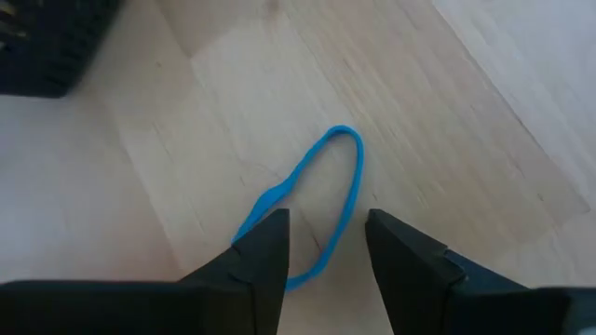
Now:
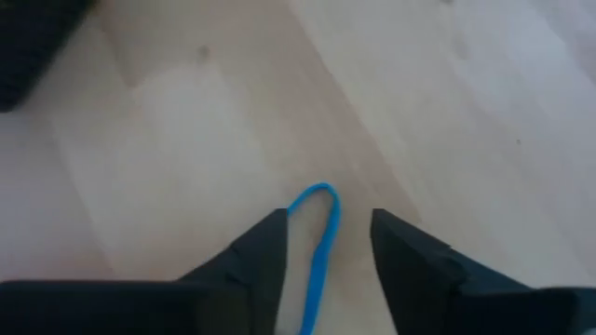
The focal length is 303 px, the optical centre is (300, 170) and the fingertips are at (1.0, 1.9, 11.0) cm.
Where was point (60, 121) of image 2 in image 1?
[116, 102]
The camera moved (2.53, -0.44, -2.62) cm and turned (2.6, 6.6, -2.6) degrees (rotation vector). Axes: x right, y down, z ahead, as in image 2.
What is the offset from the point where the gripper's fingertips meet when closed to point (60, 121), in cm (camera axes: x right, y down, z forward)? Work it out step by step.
Same point in image 1: (116, 102)
Lens distortion: small
Corrected for the turn = (116, 102) rotated by (-2.6, -6.6, 2.6) degrees = (70, 102)
Shift in y = 102 - 121 = -19 px
Pixels from centre = 102 - 170 = -68 px
Depth = (focal length · move down - pixels from centre · move ahead) / shift = (303 · (-0.44) - (-68) · (-2.62)) / (-19) = (-133.32 - 178.16) / (-19) = -311.48 / (-19) = 16.4 cm
Right of the camera ≈ -13.2 cm
Down from the camera ≈ -2.7 cm
Offset = (right, down, depth) - fingertips = (-13.2, -2.7, 16.4) - (1.0, 1.9, 11.0) = (-14.2, -4.6, 5.4) cm
Would closing now pinch that exact spot? no
